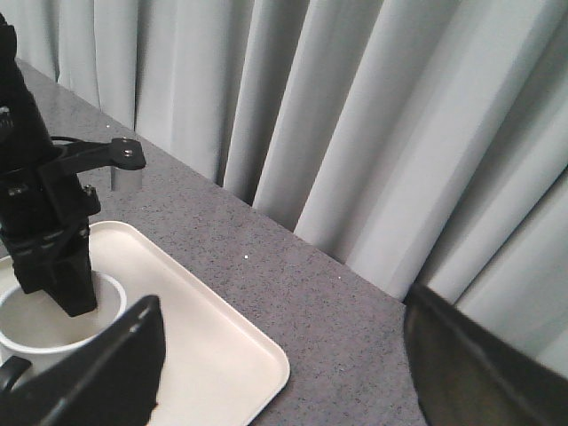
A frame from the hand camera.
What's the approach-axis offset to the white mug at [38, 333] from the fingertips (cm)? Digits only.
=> 20.8
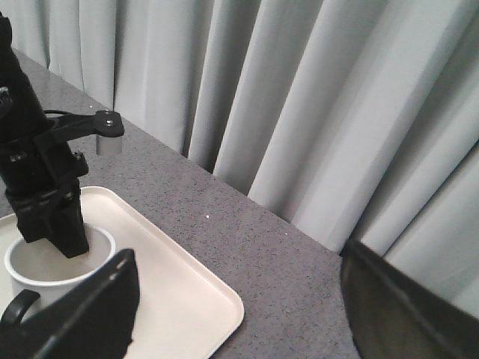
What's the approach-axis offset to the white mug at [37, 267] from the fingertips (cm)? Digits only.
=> 22.0
